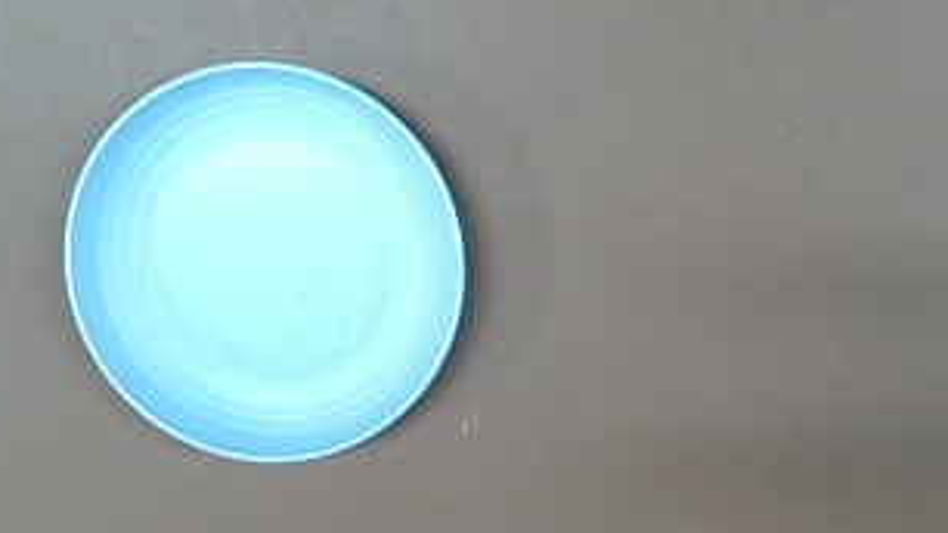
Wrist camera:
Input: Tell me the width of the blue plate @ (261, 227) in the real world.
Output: 19.7 cm
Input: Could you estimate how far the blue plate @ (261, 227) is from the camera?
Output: 60.9 cm
